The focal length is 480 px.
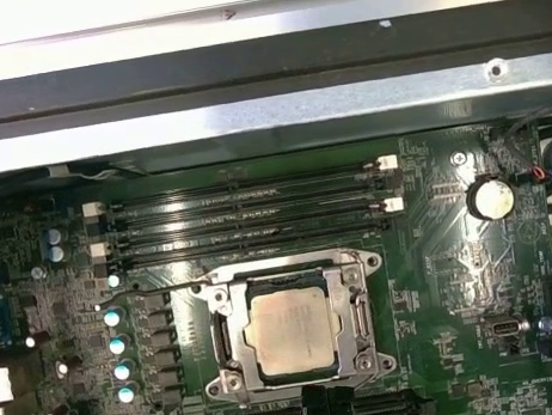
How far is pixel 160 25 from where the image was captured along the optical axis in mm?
277

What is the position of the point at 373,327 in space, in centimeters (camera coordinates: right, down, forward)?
(5.1, 6.3, 24.6)

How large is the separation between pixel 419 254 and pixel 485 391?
8.3 cm

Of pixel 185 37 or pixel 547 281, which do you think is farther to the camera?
pixel 185 37

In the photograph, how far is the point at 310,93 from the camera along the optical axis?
3.93 inches

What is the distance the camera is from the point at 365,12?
0.893ft

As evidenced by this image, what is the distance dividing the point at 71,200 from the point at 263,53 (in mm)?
190

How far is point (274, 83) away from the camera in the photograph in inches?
3.94

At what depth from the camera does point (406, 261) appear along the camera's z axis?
247 mm

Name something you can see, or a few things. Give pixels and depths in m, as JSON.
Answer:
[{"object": "cpu", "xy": [295, 334], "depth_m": 0.242}, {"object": "green board", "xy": [454, 292], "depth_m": 0.247}]

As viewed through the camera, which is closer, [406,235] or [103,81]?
[103,81]

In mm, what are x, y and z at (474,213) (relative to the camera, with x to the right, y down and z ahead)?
(104, 3, 244)

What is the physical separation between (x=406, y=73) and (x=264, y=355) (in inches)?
7.17

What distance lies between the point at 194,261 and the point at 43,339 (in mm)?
90

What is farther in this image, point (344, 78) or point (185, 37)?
point (185, 37)

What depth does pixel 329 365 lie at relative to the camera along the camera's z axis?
9.53 inches

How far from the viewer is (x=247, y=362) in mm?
245

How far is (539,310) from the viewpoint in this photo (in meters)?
0.245
